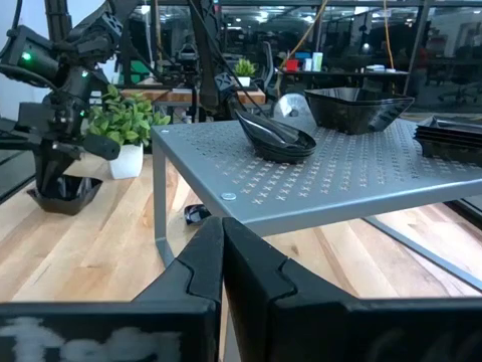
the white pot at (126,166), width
60 millimeters.
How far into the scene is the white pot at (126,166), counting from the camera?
592 millimeters.
